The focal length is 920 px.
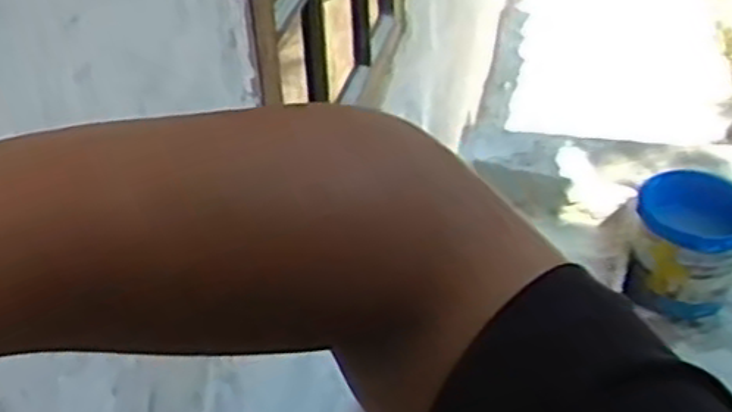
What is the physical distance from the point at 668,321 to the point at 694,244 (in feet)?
0.45

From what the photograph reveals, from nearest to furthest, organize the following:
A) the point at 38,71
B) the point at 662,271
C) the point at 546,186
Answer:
the point at 38,71 < the point at 662,271 < the point at 546,186

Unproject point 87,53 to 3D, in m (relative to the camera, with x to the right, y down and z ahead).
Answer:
(-0.159, -0.087, 0.520)

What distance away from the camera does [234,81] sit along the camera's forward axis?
0.76 meters

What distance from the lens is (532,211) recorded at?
1.56 m

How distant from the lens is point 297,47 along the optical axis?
103.6 cm

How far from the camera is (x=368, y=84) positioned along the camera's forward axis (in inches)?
50.57

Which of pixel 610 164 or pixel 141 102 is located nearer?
pixel 141 102

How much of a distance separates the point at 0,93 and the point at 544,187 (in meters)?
1.20

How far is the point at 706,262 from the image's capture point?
1360mm

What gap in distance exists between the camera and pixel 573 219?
5.170ft

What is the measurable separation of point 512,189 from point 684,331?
34.5cm

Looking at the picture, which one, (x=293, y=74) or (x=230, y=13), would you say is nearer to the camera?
(x=230, y=13)

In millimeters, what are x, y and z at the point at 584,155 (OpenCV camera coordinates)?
(414, -96, 1759)

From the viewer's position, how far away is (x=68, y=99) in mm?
507

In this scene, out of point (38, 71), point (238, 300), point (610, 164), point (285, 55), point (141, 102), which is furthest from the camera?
point (610, 164)

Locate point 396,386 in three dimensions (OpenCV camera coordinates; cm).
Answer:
(1.0, 5.8, 29.4)

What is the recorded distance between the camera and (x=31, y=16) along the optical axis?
1.519 feet

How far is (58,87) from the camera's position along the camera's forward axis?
0.50 meters

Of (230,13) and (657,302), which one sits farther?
(657,302)

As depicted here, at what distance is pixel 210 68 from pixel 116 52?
0.511 feet

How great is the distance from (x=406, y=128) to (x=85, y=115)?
0.27 metres

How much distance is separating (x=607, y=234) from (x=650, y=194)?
128 mm
